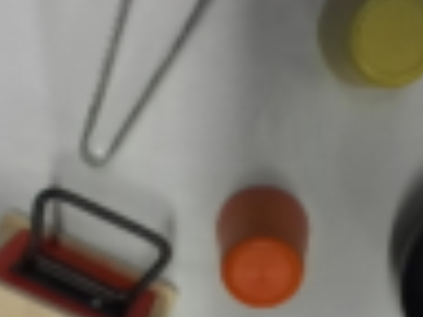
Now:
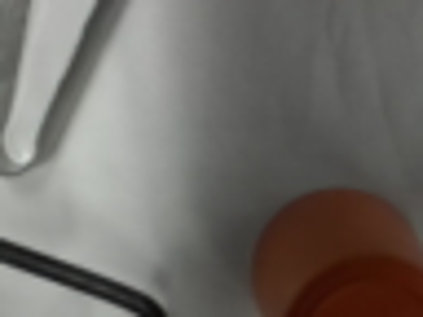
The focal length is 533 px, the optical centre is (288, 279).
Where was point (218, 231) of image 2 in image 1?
[200, 201]
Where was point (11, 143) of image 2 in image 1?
[92, 145]
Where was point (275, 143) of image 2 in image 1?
[234, 159]
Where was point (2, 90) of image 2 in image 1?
[91, 118]
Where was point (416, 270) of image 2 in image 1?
[284, 241]
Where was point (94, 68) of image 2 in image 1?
[141, 110]
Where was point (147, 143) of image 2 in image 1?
[166, 152]
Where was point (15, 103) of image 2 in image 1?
[96, 124]
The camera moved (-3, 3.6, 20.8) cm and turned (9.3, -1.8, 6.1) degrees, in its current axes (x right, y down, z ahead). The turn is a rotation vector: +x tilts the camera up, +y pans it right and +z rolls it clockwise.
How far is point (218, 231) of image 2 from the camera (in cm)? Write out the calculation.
In image 1: (200, 201)
Lens distortion: small
Corrected for the turn = (200, 201) rotated by (-9.3, 1.8, -6.1) degrees = (215, 297)
Parallax in y = 297 − 231 = 66 px
Pixels from centre = 297 − 279 = 18 px
Depth = (focal length × move down − pixels from centre × move ahead) / parallax = (533 × 3.6 − 18 × 20.8) / 66 = (1918.8 − 374.4) / 66 = 1544.4 / 66 = 23.4 cm
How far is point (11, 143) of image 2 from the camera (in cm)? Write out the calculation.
In image 1: (92, 145)
Lens distortion: small
Corrected for the turn = (92, 145) rotated by (-9.3, 1.8, -6.1) degrees = (107, 255)
Parallax in y = 255 − 143 = 112 px
Pixels from centre = 255 − 279 = -24 px
Depth = (focal length × move down − pixels from centre × move ahead) / parallax = (533 × 3.6 − (-24) × 20.8) / 112 = (1918.8 − (-499.2)) / 112 = 2418 / 112 = 21.6 cm
